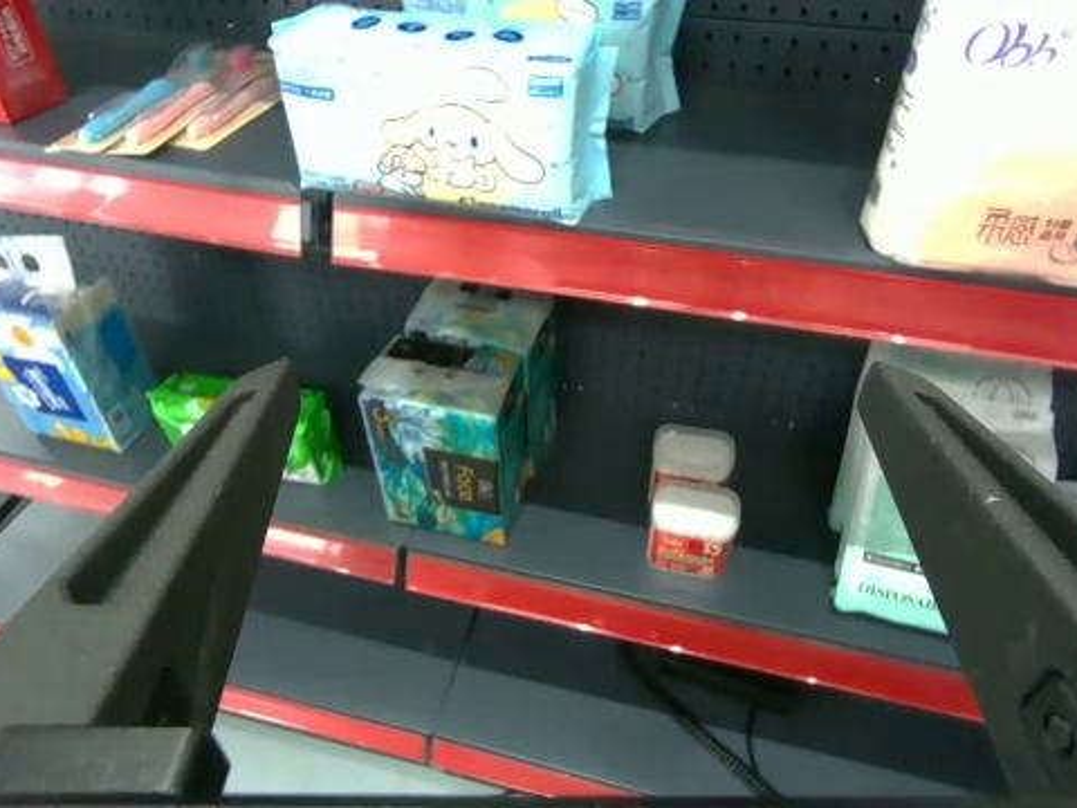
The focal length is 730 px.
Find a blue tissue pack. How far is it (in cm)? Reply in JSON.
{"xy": [447, 108], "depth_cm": 43.6}
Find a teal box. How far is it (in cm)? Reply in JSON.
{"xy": [443, 400], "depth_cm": 65.5}
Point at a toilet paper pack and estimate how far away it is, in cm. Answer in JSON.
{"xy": [1071, 111], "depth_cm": 36.6}
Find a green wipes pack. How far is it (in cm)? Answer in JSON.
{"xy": [182, 400], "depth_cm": 77.3}
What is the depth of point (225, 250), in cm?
89.4
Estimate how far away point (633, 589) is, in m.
0.732
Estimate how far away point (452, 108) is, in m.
0.436
